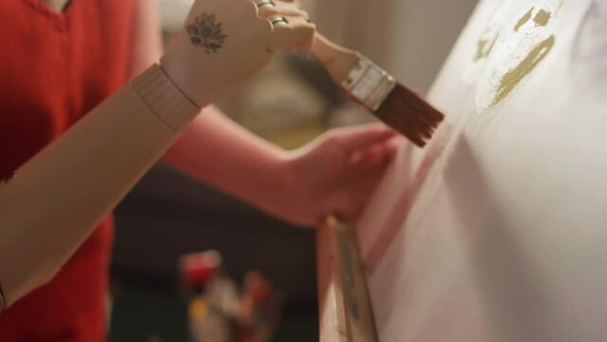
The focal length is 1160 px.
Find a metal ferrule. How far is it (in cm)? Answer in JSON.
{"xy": [369, 84], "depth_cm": 99.8}
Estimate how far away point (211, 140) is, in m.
1.22
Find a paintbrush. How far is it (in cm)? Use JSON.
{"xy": [377, 91], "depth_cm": 99.7}
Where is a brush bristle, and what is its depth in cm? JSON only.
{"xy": [409, 115], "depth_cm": 99.9}
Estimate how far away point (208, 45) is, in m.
0.89
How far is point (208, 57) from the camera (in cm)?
88.6
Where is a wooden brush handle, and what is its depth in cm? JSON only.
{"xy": [334, 57], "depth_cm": 100.6}
